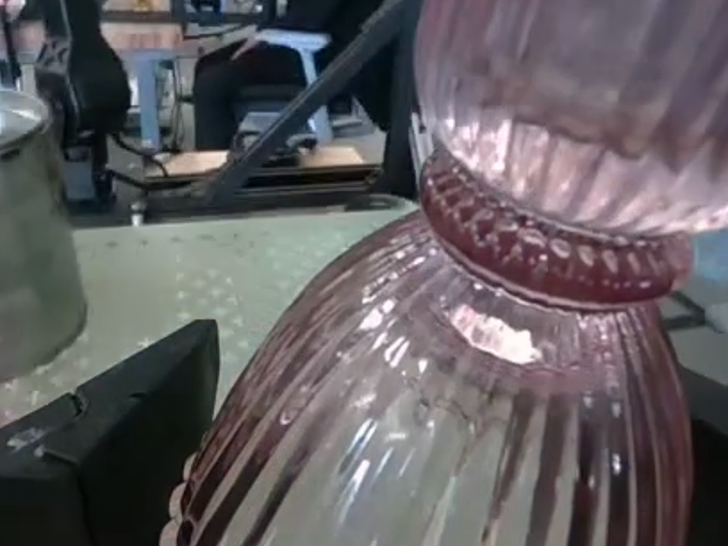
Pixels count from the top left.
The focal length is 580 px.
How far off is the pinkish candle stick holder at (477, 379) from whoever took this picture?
about 6.7 cm
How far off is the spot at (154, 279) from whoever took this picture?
about 28.0 cm
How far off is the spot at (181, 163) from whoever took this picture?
about 74.9 cm
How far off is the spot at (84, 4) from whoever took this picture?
about 51.3 cm
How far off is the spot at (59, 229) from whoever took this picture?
about 22.2 cm
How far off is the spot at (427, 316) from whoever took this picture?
about 7.0 cm
